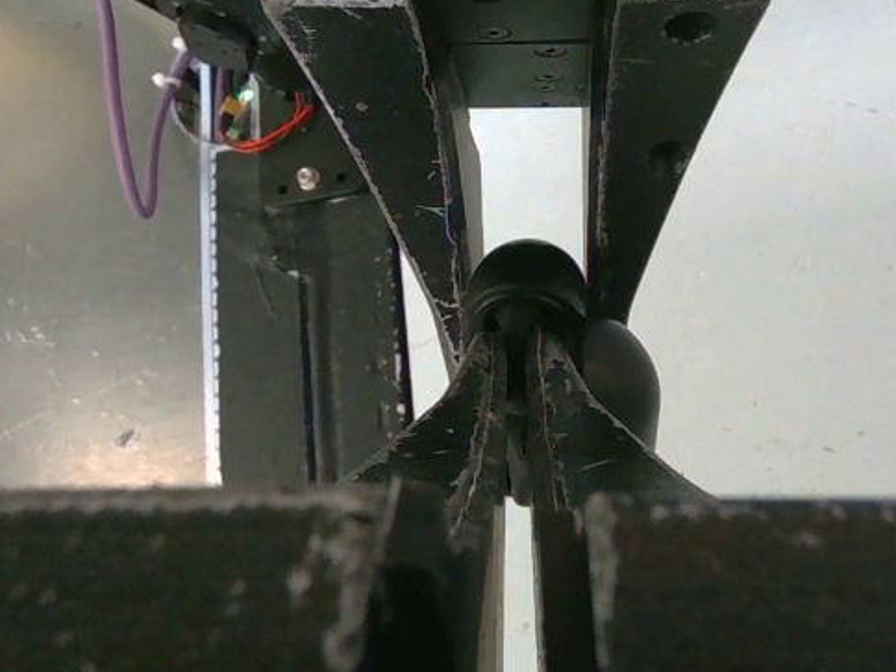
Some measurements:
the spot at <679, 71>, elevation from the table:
319 millimetres.
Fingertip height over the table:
290 millimetres.
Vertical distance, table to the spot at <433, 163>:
307 millimetres.
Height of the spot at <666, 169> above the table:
295 millimetres.
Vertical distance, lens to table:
435 millimetres.
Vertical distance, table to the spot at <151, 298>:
0 millimetres.
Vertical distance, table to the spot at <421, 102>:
320 millimetres.
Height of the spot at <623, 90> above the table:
316 millimetres.
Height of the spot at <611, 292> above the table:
276 millimetres.
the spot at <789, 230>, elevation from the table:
0 millimetres.
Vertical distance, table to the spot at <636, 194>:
293 millimetres.
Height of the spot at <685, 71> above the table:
318 millimetres.
